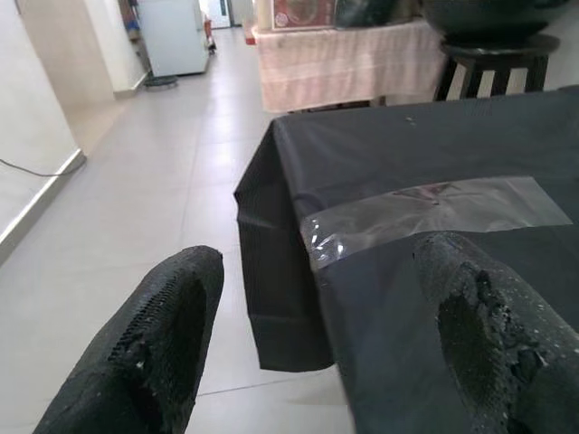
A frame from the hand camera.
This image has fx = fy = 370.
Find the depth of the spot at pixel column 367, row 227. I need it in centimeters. 24.7 cm.
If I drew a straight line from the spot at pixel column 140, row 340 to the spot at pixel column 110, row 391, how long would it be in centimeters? 0.9 cm.
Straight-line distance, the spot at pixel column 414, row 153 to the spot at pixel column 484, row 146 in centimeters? 6.5 cm.
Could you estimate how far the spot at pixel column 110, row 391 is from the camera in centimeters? 5.8 cm.
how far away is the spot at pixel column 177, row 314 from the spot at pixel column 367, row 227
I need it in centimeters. 19.0 cm.
